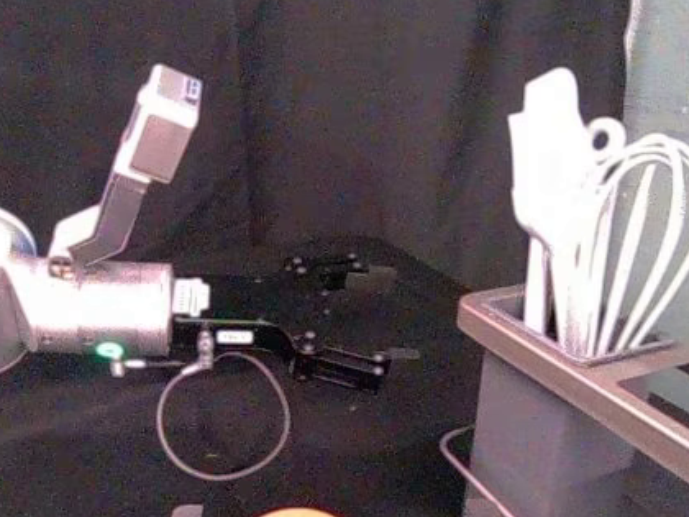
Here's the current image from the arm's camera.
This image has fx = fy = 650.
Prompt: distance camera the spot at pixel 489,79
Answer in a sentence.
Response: Seen from the camera, the spot at pixel 489,79 lies at a depth of 33.8 in.

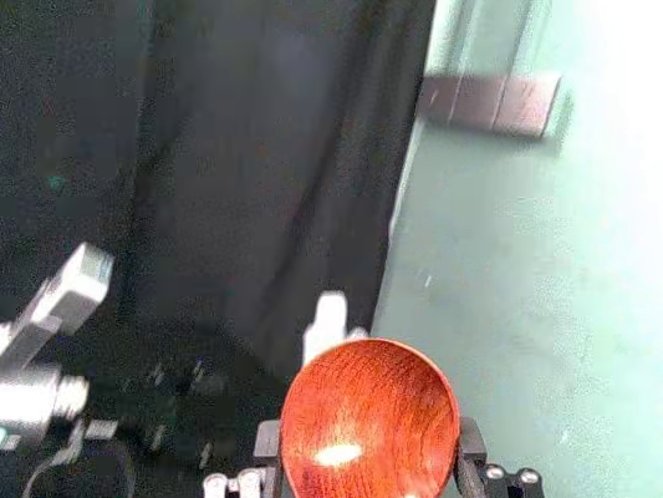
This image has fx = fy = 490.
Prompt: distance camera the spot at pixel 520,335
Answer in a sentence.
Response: Seen from the camera, the spot at pixel 520,335 lies at a depth of 31.6 in.

